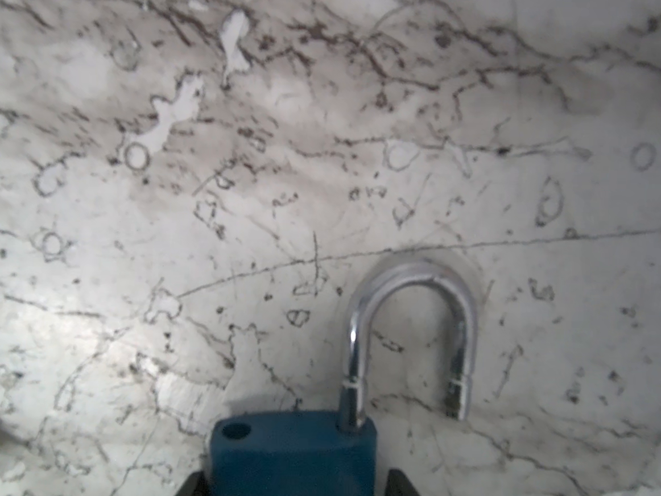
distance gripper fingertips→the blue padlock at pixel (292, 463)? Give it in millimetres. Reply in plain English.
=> Distance from the claw tips to the blue padlock at pixel (292, 463) is estimated at 17 mm.
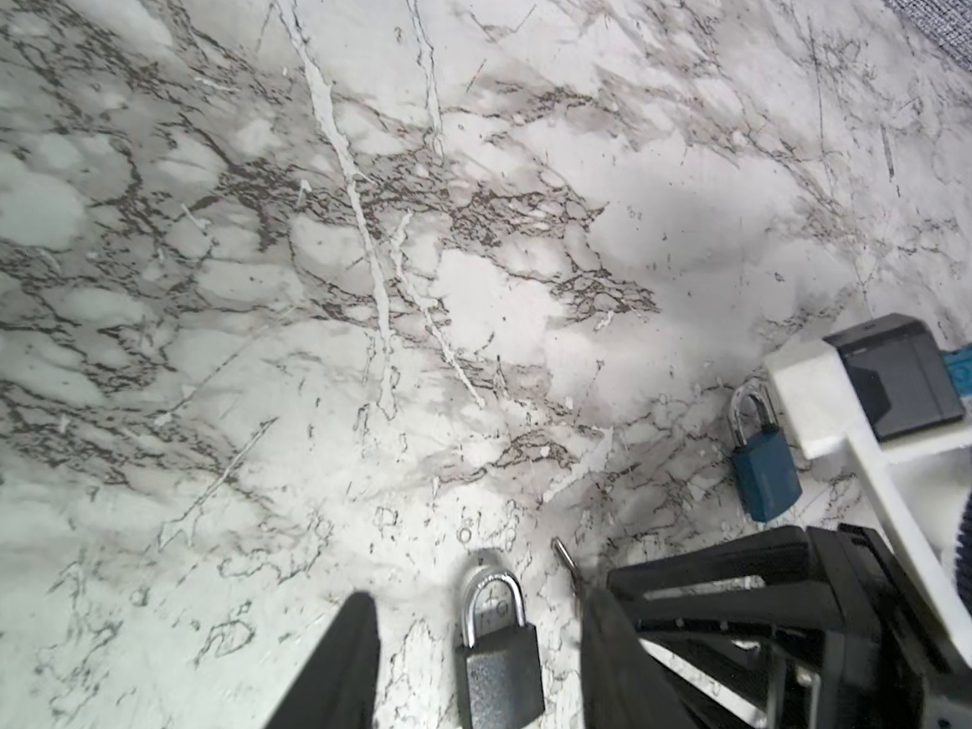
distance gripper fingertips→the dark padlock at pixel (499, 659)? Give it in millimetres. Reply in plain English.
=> Distance from the claw tips to the dark padlock at pixel (499, 659) is estimated at 126 mm.
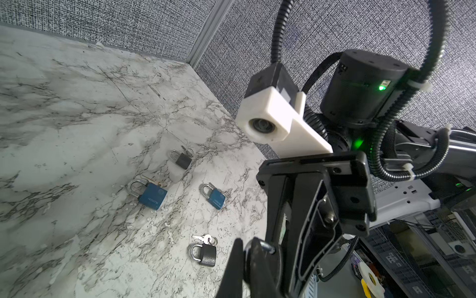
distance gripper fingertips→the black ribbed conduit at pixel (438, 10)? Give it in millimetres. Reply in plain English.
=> Distance from the claw tips to the black ribbed conduit at pixel (438, 10) is estimated at 176 mm.
